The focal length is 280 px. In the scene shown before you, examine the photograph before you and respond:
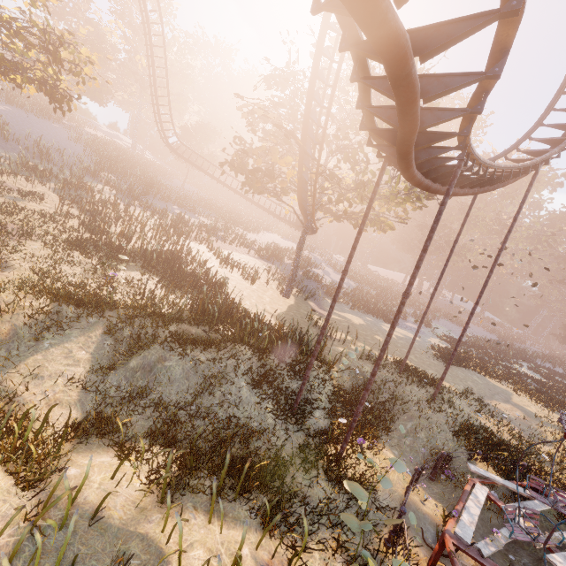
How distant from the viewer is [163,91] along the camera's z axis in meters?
47.1

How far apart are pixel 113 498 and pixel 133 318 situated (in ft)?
20.9

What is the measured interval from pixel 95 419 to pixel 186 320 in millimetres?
5898

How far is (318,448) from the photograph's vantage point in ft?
30.6

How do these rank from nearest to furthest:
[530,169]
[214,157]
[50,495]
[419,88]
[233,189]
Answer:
[419,88] < [50,495] < [530,169] < [233,189] < [214,157]

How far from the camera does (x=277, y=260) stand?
33969 millimetres

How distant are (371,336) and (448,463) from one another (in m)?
12.1

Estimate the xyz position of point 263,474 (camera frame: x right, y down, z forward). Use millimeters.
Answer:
(-487, 4908, 7254)

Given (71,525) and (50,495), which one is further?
(50,495)

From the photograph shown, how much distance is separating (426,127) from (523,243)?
7132 cm

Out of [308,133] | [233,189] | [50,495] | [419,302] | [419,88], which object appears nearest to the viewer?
[419,88]

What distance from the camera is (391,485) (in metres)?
6.81

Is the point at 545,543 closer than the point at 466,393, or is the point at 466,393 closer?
the point at 545,543

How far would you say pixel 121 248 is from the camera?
17500 mm

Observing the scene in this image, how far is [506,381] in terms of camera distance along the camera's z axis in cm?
2089

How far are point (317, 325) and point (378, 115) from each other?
53.3 ft

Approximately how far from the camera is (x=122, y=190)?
27.2 metres

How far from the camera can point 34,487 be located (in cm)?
523

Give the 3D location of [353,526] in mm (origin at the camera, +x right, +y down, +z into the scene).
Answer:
(1350, 4678, 5434)

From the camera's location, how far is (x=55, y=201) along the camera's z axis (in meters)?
19.3

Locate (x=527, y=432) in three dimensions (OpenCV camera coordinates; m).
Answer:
(13.23, 8.11, 15.31)

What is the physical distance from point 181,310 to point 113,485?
8.32 m

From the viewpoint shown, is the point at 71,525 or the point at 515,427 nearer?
the point at 71,525
